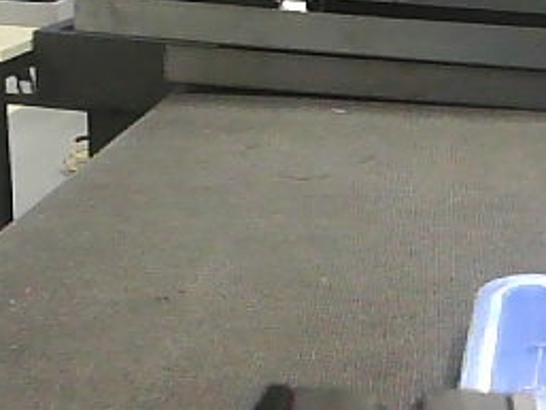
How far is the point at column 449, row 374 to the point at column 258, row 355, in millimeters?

Somewhere around 91 mm.

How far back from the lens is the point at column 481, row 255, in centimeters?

Estimated at 64 cm.

